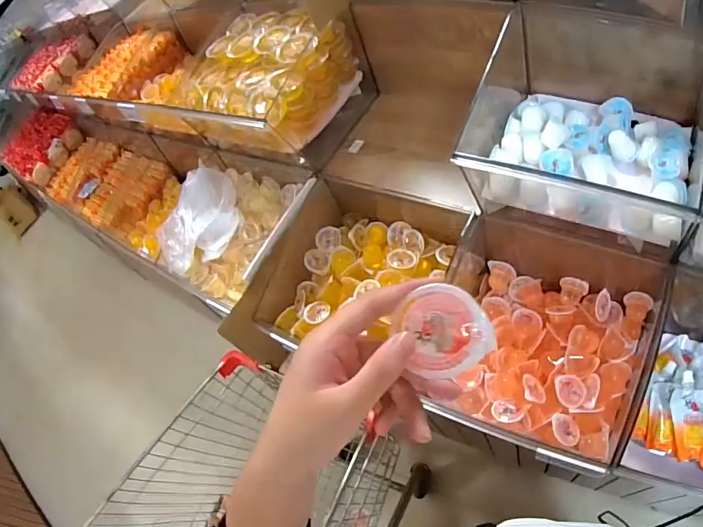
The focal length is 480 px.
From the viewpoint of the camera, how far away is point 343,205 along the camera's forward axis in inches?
36.20

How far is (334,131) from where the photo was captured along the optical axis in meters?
0.918

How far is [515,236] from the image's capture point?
804 mm

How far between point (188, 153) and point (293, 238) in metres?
0.551

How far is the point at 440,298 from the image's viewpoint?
23.5cm

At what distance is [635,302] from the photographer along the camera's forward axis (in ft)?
2.125

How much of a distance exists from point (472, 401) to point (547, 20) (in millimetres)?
664

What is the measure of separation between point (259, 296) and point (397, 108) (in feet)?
1.444

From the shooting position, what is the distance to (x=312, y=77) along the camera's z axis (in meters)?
0.792

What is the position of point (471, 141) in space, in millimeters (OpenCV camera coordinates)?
(176, -181, 669)

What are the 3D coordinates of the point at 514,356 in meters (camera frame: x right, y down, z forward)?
(0.244, 0.146, 0.683)

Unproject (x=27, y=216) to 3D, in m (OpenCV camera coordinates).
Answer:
(-2.270, -0.265, 2.715)

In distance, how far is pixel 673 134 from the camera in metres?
0.541

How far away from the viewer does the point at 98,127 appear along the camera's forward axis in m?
1.505

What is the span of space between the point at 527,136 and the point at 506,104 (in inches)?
3.06

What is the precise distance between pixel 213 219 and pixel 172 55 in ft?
1.773

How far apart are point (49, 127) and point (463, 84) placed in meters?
1.598

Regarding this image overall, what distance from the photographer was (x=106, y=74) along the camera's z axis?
1.099 metres
